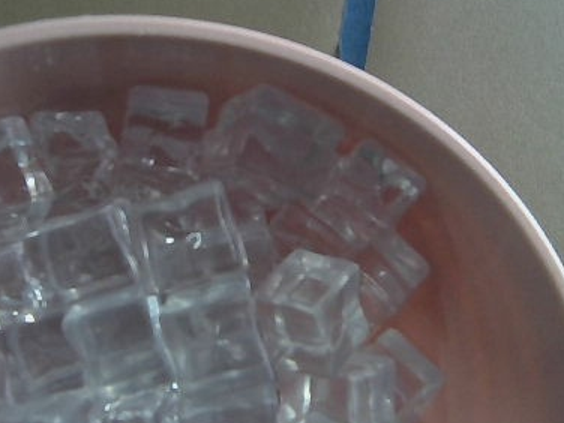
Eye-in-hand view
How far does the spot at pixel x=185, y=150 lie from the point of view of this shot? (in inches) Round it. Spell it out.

Seven inches.

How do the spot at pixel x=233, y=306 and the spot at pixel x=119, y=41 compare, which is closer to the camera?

The spot at pixel x=119, y=41.

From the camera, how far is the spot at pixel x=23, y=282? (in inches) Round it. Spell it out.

Seven inches.

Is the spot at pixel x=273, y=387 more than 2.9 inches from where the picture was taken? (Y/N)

Y.

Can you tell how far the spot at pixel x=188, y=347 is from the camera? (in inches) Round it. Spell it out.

Seven inches.

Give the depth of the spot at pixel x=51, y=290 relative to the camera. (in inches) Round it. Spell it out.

Seven inches.

